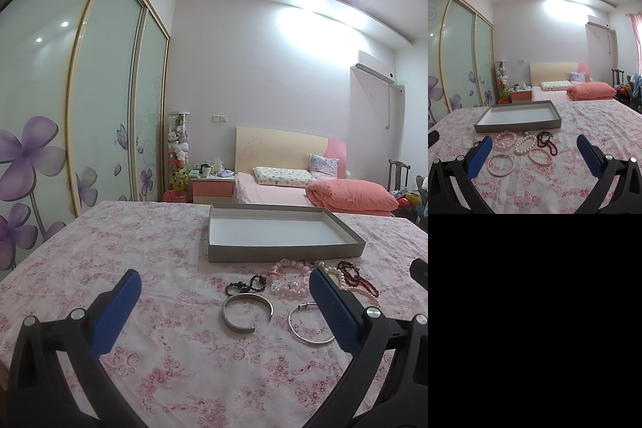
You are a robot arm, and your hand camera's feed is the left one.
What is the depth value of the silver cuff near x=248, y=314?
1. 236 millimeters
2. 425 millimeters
1

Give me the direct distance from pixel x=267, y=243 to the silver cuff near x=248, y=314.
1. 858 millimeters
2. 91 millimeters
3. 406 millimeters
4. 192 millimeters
4

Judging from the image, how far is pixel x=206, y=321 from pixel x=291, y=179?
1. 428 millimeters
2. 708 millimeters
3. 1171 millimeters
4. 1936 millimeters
4

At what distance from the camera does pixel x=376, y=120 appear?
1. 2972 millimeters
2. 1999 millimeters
2

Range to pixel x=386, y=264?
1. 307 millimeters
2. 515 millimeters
1

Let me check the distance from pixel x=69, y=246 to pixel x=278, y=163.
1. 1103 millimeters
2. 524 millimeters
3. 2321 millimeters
3

